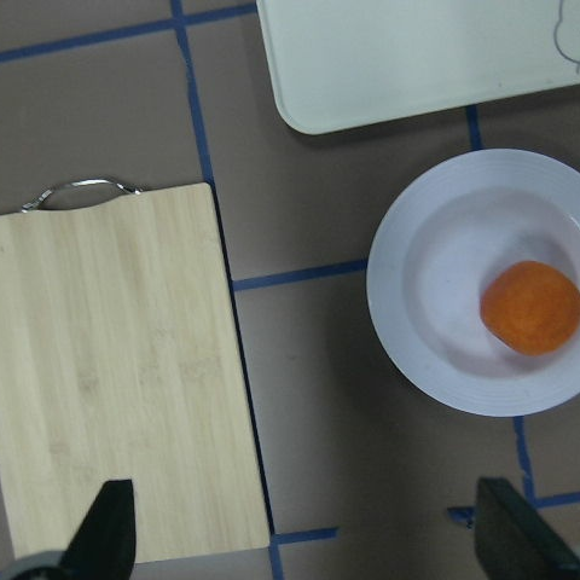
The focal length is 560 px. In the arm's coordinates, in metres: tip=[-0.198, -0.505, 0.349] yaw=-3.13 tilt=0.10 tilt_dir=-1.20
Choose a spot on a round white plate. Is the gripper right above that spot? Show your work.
Round white plate: pixel (488, 210)
Spot straight below the gripper: (287, 346)
Gap right in the image ≈ 0.176 m
Gap up in the image ≈ 0.117 m
Image right, in the arm's axes = (cos(yaw), sin(yaw)) = (cos(-3.13), sin(-3.13)) = (-1.000, -0.012)
Image up, in the arm's axes = (-sin(yaw), cos(yaw)) = (0.012, -1.000)
Move = gap right × image right + gap up × image up = 0.176 × (-1.000, -0.012) + 0.117 × (0.012, -1.000) = (-0.175, -0.119) m
Goal = tip + move = (-0.198, -0.505) + (-0.175, -0.119) = (-0.373, -0.624) m
Length of the move = √((-0.175)² + (-0.119)²) = 0.212 m
Lined up (within 0.02 m)? 0.212 ≥ 0.02, so no
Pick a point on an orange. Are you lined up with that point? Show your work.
Orange: pixel (532, 307)
Spot straight below the gripper: (287, 346)
Gap right in the image ≈ 0.194 m
Gap up in the image ≈ 0.036 m
Image right, in the arm's axes = (cos(yaw), sin(yaw)) = (cos(-3.13), sin(-3.13)) = (-1.000, -0.012)
Image up, in the arm's axes = (-sin(yaw), cos(yaw)) = (0.012, -1.000)
Move = gap right × image right + gap up × image up = 0.194 × (-1.000, -0.012) + 0.036 × (0.012, -1.000) = (-0.194, -0.038) m
Goal = tip + move = (-0.198, -0.505) + (-0.194, -0.038) = (-0.392, -0.543) m
Length of the move = √((-0.194)² + (-0.038)²) = 0.198 m
Lined up (within 0.02 m)? 0.198 ≥ 0.02, so no
